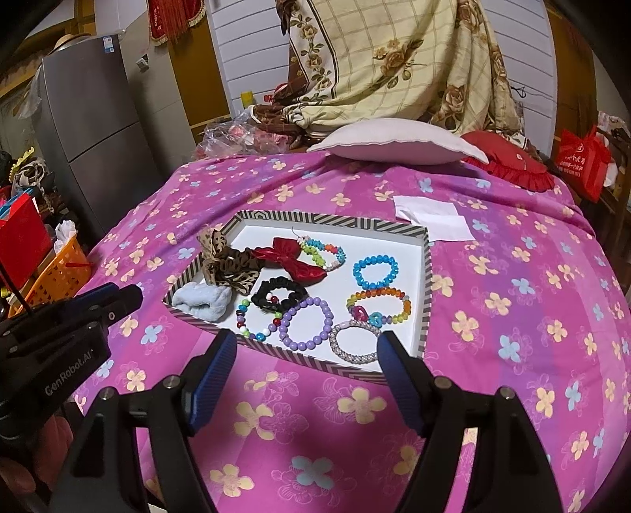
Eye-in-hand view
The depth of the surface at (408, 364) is 8 centimeters.
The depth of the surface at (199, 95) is 105 centimeters.
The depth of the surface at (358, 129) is 50 centimeters.
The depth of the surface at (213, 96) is 105 centimeters.
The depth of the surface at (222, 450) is 19 centimeters.
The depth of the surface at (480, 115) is 61 centimeters.
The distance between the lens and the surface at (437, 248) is 33 centimeters.
